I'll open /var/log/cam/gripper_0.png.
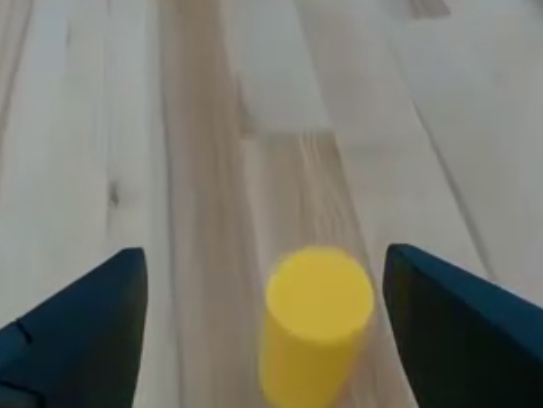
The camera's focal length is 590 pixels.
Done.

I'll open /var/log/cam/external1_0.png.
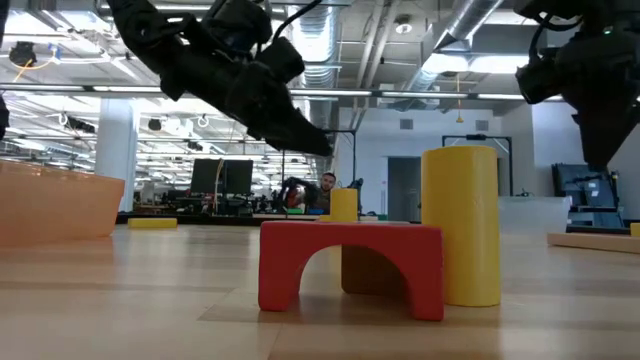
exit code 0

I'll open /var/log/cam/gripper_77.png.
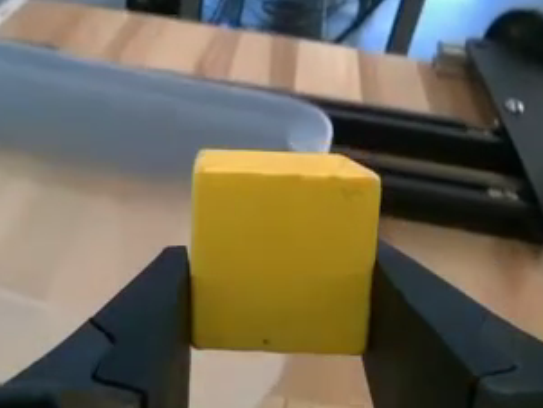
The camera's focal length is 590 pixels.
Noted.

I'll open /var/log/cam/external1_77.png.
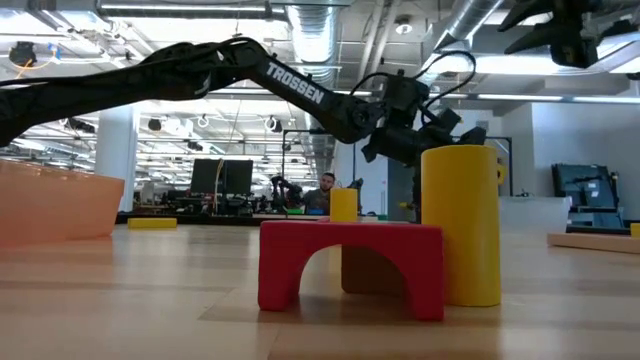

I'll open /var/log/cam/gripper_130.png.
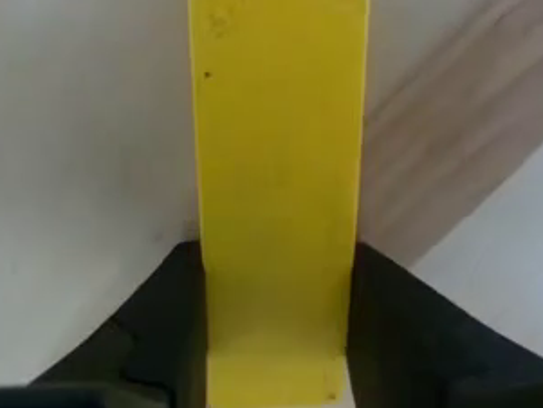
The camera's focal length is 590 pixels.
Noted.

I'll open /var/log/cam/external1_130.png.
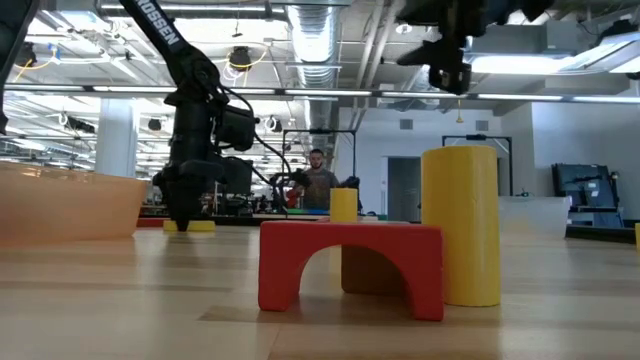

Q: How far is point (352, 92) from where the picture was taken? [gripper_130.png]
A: 0.084 metres
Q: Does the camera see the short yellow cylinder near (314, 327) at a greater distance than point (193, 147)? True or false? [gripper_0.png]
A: false
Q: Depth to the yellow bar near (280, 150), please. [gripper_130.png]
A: 0.086 metres
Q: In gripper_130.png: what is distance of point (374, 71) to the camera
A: 0.096 metres
